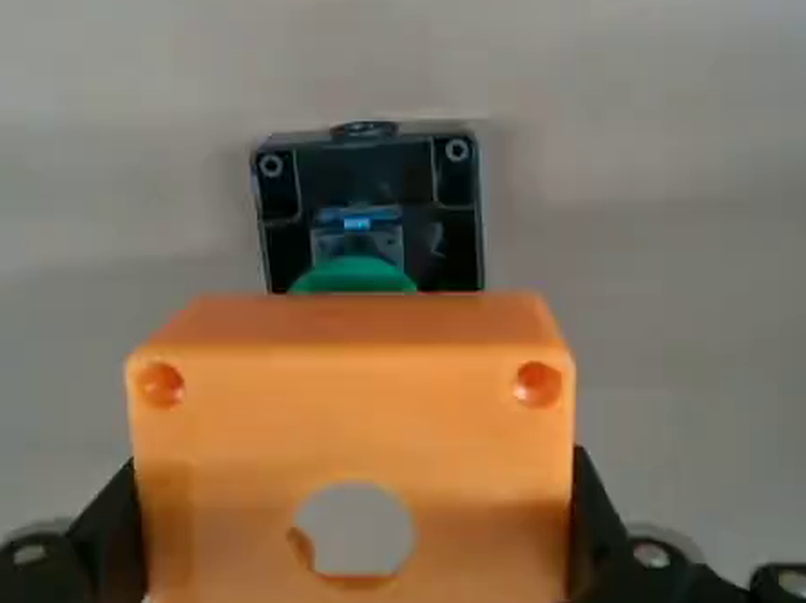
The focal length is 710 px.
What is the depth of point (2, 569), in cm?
9.5
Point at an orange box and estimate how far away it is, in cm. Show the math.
Position in the image: (267, 399)
Opposite edges: (136, 475), (569, 475)
Span in pixels = 569 − 136 = 433 px
Actual span ≈ 7.5 cm
Depth = focal length × actual span / span in pixels = 710 × 7.5 / 433 = 12.3 cm
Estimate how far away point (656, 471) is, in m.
0.28
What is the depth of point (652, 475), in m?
0.28
